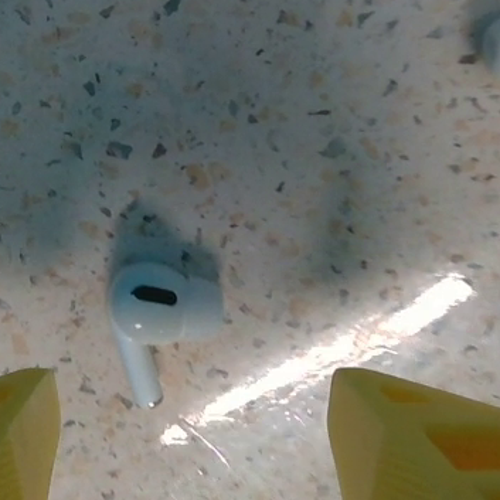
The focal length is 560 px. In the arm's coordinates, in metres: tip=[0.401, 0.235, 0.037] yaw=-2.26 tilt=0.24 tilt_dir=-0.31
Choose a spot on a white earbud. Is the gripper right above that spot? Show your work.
White earbud: pixel (159, 306)
Where the gripper would land: (202, 330)
Error right in the picture ≈ -0.007 m
Error up in the picture ≈ 0.013 m
Picture right, in the arm's axes = (cos(yaw), sin(yaw)) = (cos(-2.26), sin(-2.26)) = (-0.636, -0.772)
Picture up, in the arm's axes = (-sin(yaw), cos(yaw)) = (0.772, -0.636)
Move = error right × picture right + error up × picture up = -0.007 × (-0.636, -0.772) + 0.013 × (0.772, -0.636) = (0.014, -0.003) m
Goal = tip + move = (0.401, 0.235) + (0.014, -0.003) = (0.415, 0.232) m
Length of the move = √(0.014² + (-0.003)²) = 0.014 m
Lined up (within 0.02 m)? 0.014 < 0.02, so yes
